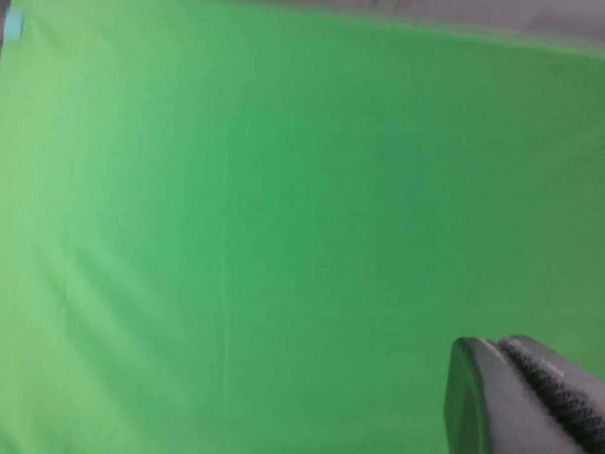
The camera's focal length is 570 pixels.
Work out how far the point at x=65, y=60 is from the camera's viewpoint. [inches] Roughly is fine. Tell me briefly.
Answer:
Somewhere near 27 inches.
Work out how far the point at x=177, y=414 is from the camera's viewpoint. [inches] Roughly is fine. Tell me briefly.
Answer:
Somewhere near 24 inches.
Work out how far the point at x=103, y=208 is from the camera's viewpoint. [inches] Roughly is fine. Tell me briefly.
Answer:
Somewhere near 25 inches.
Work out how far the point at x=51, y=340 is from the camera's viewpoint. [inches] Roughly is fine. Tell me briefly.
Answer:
Somewhere near 23 inches.
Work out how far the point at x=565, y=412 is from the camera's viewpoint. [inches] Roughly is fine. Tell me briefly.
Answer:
Somewhere near 4 inches.
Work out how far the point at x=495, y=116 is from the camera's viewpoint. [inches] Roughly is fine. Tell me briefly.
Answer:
Somewhere near 32 inches.
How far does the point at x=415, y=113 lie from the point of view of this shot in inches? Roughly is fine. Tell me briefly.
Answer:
Depth: 30 inches.
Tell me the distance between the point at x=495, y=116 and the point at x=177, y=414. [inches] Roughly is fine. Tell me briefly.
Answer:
~22 inches
